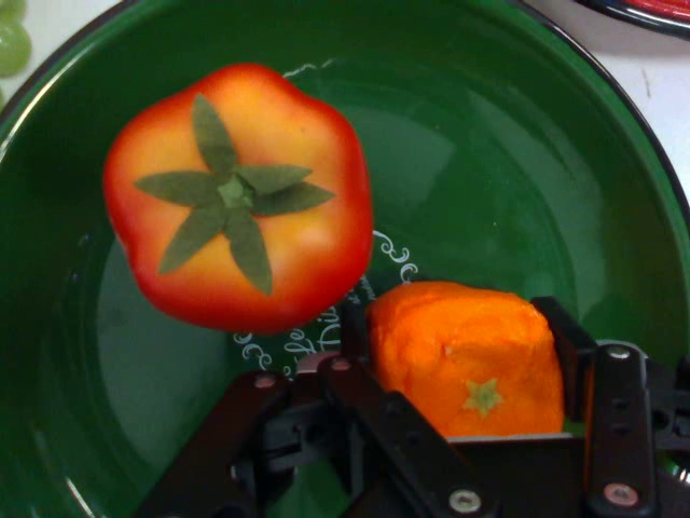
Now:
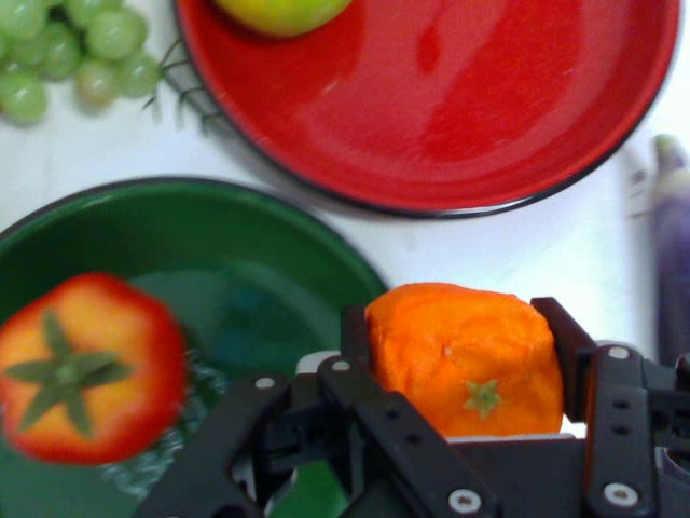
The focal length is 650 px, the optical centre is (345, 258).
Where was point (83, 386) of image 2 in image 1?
[257, 213]
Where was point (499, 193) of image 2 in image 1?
out of view
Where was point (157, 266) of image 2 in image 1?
[312, 83]
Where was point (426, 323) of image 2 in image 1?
moved
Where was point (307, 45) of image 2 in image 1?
out of view
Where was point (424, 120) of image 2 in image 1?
out of view
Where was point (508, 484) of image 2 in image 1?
on the gripper
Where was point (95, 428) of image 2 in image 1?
[269, 276]
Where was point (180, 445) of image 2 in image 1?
[337, 322]
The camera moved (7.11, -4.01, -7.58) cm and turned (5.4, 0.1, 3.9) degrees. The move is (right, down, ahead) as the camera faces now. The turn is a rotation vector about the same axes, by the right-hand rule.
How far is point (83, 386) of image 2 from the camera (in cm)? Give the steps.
Same point in image 1: (257, 213)
Lens distortion: small
Corrected for the turn = (257, 213) rotated by (-5.4, -0.1, -3.9) degrees = (255, 280)
Disparity in x = 255 - 83 = 172 px
Pixels from centre = 255 - 345 = -90 px
Depth = (focal length · move right - pixels from centre · move ahead) / disparity = (650 · 7.11 - (-90) · (-7.58)) / 172 = (4621.5 - 682.2) / 172 = 3939.3 / 172 = 22.9 cm
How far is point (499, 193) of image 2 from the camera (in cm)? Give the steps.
Same point in image 1: out of view, so can't triangulate
Depth ≈ 28.0 cm
